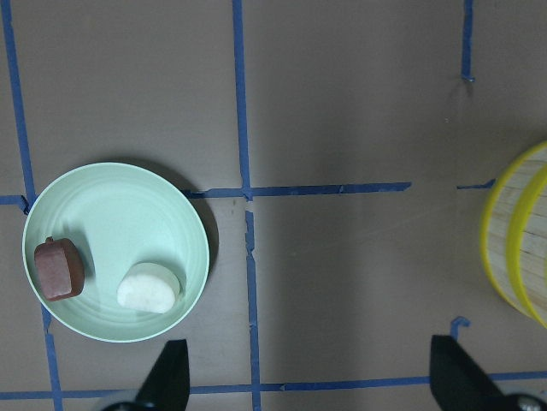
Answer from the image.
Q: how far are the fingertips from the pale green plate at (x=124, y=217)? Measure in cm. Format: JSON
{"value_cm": 34.0}
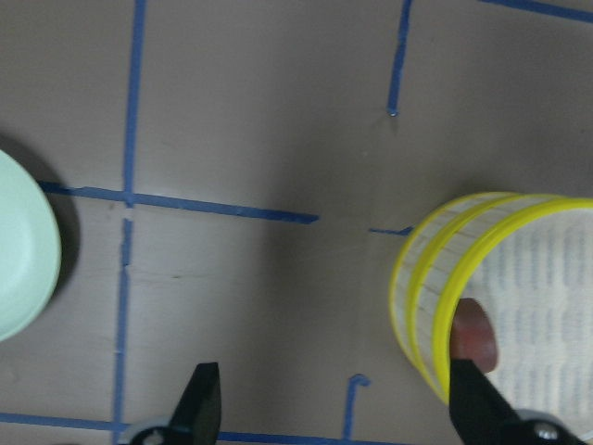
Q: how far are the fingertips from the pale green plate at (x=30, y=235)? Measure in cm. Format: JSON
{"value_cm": 36.7}
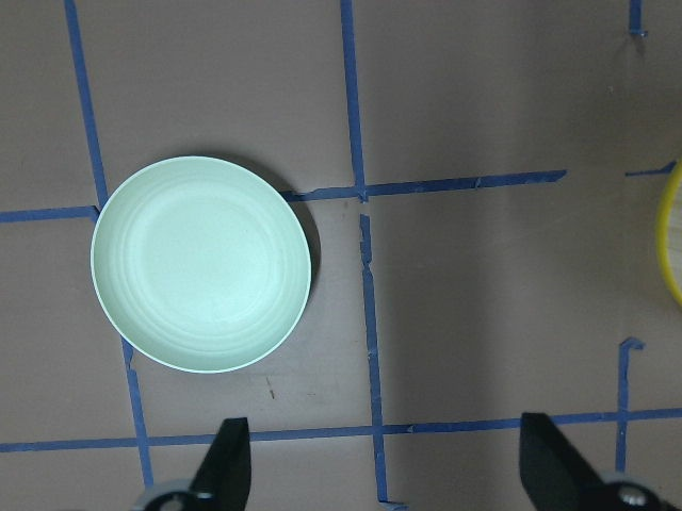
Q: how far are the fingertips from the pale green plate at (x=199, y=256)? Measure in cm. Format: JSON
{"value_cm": 34.5}
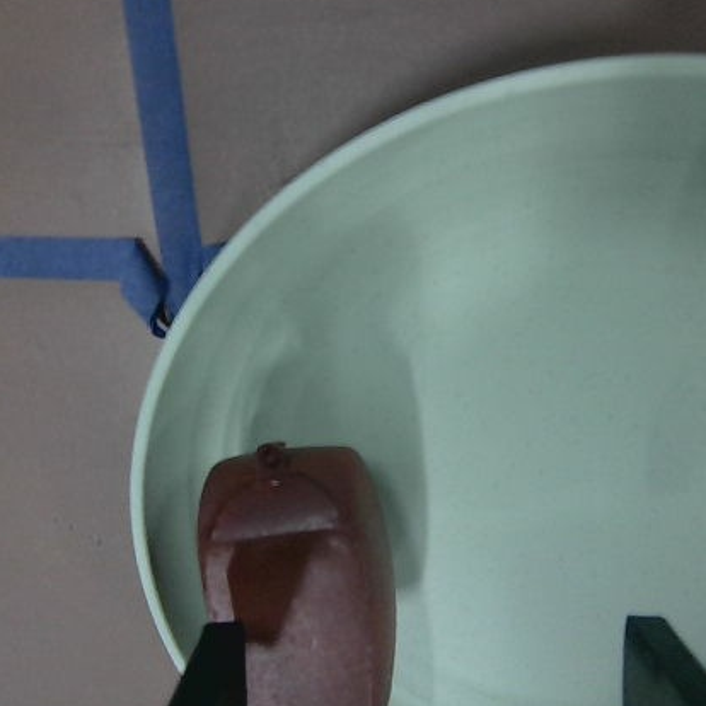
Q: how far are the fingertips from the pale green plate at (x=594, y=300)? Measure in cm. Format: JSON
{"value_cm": 7.9}
